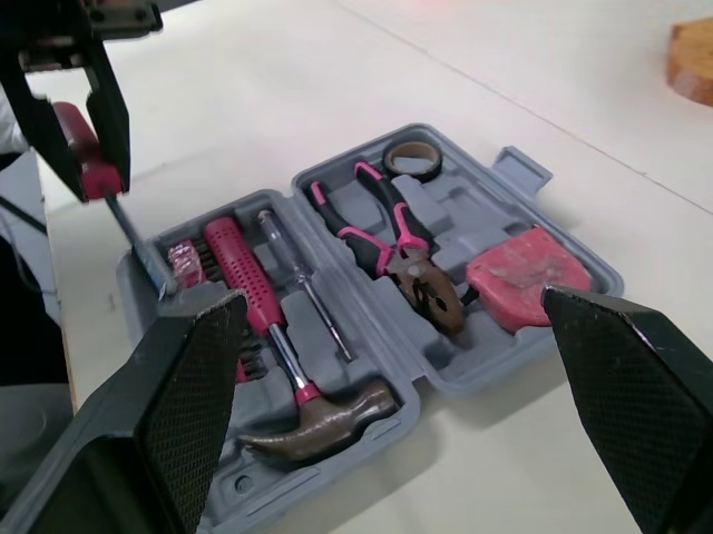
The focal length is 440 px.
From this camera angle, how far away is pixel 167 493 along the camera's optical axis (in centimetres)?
6.1

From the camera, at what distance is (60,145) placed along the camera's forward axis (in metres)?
0.198

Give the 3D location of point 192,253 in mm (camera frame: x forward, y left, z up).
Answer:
(288, 111, 10)

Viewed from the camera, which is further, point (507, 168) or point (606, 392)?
point (507, 168)

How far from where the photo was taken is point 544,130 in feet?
1.171

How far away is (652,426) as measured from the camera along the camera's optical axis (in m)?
0.066

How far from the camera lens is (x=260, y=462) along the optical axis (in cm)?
20.3

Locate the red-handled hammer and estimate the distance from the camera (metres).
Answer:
[259,299], 0.253 metres

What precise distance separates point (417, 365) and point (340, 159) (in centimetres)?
17.3

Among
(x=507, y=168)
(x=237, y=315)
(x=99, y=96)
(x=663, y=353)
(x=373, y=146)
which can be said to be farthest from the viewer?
(x=373, y=146)

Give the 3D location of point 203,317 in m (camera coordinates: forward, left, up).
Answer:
(0.077, 0.028, -0.009)

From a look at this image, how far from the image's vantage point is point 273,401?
0.702 ft

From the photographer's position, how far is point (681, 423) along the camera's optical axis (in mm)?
60

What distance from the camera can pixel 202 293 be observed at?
262 mm

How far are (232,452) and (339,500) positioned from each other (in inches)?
2.21

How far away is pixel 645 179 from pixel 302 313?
0.262m

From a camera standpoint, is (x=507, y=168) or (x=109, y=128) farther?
(x=507, y=168)

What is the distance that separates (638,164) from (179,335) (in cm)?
35.6
